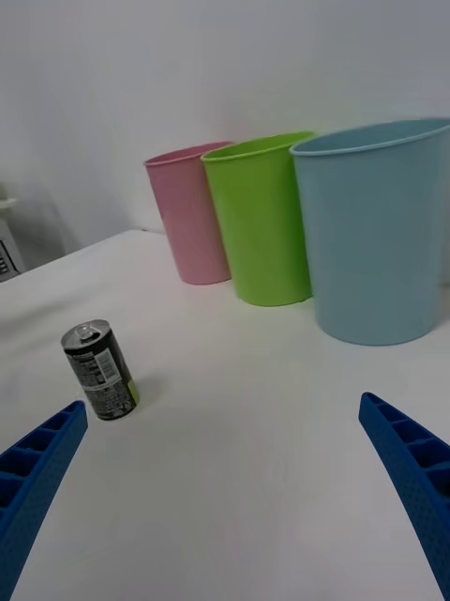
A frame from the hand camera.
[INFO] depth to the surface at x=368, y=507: 27 cm
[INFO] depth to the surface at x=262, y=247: 52 cm
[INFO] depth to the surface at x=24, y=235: 237 cm
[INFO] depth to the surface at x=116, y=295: 73 cm
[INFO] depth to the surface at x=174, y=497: 31 cm
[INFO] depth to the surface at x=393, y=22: 42 cm
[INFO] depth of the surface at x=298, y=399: 38 cm
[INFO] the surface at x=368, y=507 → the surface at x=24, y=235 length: 258 cm
